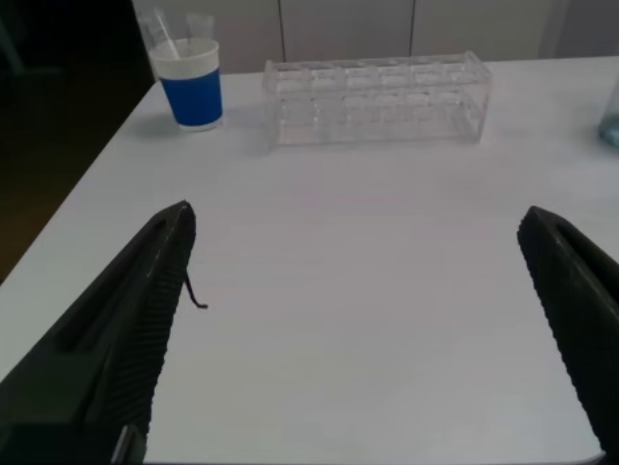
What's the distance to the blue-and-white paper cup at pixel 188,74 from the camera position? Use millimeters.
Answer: Approximately 481 millimeters.
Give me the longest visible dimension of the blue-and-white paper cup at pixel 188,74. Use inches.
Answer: Approximately 4.2 inches.
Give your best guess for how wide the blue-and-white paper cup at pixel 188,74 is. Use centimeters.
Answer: Approximately 6.5 centimeters.
